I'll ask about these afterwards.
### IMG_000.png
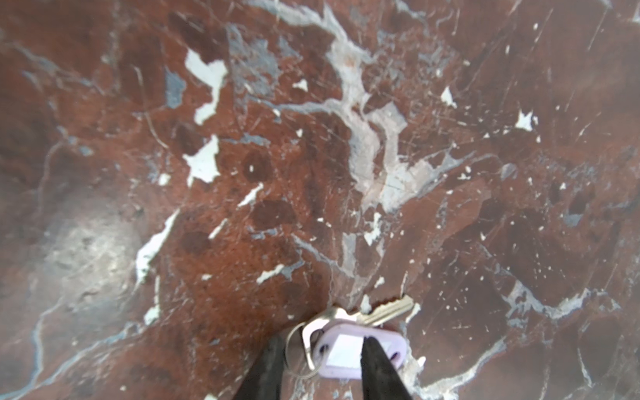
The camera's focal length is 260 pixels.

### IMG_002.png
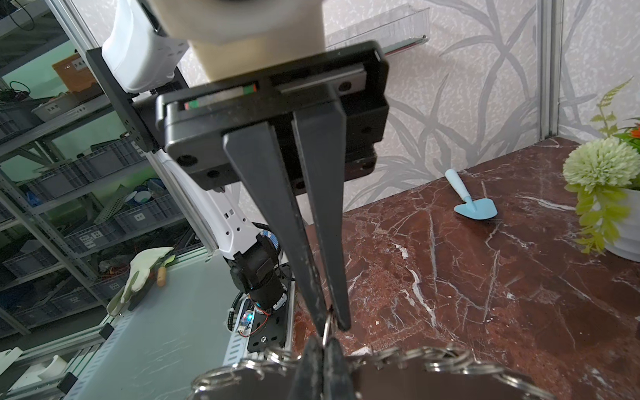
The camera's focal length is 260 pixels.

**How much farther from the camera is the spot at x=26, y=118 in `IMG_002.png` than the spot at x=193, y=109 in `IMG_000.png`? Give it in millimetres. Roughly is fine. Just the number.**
1666

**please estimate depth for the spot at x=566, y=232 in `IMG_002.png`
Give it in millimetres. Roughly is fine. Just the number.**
430

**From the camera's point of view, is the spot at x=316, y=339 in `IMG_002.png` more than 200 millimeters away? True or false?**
False

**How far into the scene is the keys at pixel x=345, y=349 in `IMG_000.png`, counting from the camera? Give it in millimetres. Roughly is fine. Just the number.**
110

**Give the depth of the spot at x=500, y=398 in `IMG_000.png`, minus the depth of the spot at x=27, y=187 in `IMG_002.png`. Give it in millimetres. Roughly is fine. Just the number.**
-1796

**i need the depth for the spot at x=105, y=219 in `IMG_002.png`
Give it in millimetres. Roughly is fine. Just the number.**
2069

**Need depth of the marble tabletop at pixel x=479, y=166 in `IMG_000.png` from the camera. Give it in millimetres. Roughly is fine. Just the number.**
120

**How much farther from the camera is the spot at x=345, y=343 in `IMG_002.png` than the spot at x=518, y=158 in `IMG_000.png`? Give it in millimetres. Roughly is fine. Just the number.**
282

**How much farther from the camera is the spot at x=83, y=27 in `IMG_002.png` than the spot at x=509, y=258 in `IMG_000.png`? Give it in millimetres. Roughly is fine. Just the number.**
448

